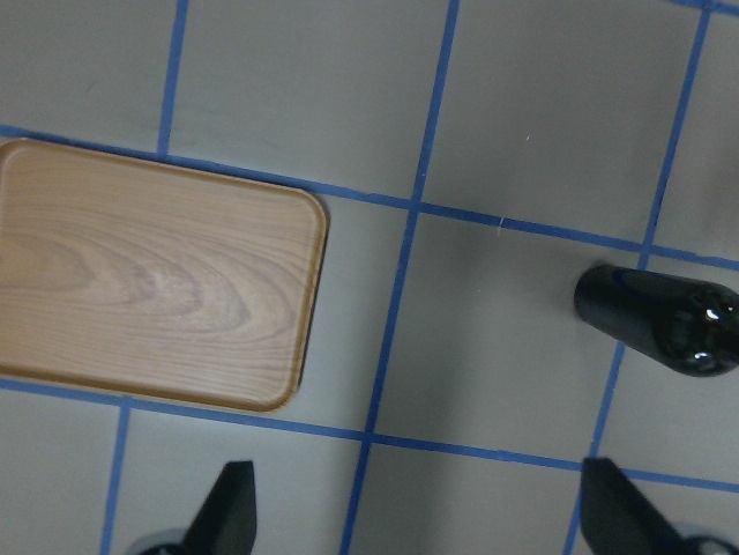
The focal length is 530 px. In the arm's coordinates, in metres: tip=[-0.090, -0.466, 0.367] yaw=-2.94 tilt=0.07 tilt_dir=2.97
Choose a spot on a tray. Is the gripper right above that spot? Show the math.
Tray: at (157, 280)
Where the gripper would land: (360, 288)
Offset right in the image ≈ -0.193 m
Offset up in the image ≈ 0.013 m
Image right, in the arm's axes = (cos(yaw), sin(yaw)) = (cos(-2.94), sin(-2.94)) = (-0.980, -0.200)
Image up, in the arm's axes = (-sin(yaw), cos(yaw)) = (0.200, -0.980)
Move = offset right × image right + offset up × image up = -0.193 × (-0.980, -0.200) + 0.013 × (0.200, -0.980) = (0.192, 0.026) m
Target = tip + move = (-0.090, -0.466) + (0.192, 0.026) = (0.102, -0.440) m
Length of the move = √(0.192² + 0.026²) = 0.194 m
Lined up (within 0.02 m)? 0.194 ≥ 0.02, so no
